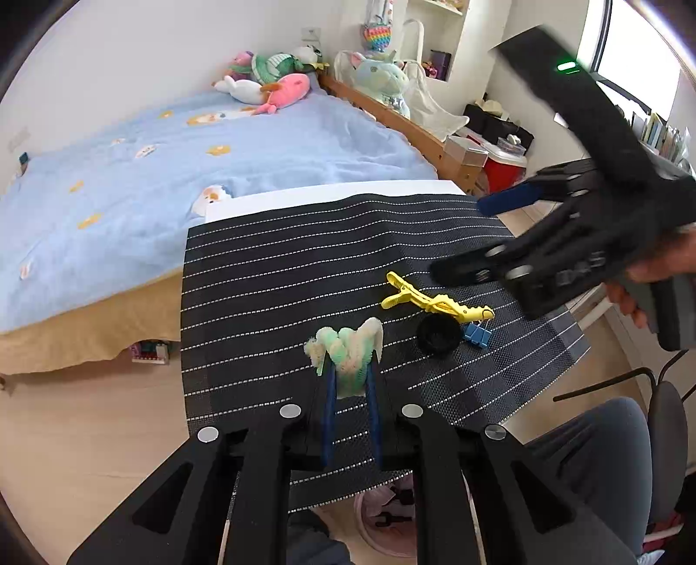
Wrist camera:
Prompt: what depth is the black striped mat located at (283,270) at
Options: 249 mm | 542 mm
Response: 249 mm

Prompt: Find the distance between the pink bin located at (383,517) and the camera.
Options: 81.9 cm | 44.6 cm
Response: 44.6 cm

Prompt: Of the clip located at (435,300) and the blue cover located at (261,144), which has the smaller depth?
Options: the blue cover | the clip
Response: the clip

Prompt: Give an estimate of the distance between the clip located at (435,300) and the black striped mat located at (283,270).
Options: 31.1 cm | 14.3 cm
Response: 14.3 cm

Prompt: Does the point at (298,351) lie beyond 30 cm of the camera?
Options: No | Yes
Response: No

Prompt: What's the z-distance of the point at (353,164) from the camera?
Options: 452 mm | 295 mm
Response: 452 mm

